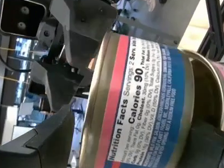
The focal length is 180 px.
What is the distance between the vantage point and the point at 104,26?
162 millimetres

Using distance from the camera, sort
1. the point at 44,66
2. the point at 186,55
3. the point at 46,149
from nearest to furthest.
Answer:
1. the point at 46,149
2. the point at 186,55
3. the point at 44,66

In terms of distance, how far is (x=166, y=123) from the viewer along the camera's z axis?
0.079m

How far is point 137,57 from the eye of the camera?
8.4 centimetres

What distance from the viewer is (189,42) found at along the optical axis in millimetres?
606

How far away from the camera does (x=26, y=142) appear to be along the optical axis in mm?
61

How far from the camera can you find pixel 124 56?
0.272 feet

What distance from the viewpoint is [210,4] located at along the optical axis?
0.419 m

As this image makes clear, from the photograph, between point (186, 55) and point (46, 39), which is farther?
point (46, 39)

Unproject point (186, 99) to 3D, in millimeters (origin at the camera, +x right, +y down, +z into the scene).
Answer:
(33, 7, 81)

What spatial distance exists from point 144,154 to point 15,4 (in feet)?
0.617

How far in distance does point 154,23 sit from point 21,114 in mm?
3137

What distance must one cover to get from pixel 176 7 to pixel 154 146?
2.161 m

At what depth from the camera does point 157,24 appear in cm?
219.4

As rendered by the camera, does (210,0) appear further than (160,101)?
Yes

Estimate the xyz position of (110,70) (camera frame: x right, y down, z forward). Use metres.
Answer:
(-0.001, -0.006, 0.079)

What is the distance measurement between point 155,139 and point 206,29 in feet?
1.880

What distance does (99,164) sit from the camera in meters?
0.088

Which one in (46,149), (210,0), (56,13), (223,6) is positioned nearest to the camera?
(46,149)

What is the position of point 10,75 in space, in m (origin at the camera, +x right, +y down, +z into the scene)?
(-2.206, -0.177, 3.677)

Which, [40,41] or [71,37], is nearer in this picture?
[71,37]

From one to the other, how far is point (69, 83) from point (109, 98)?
113 millimetres

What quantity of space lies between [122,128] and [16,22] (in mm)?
174
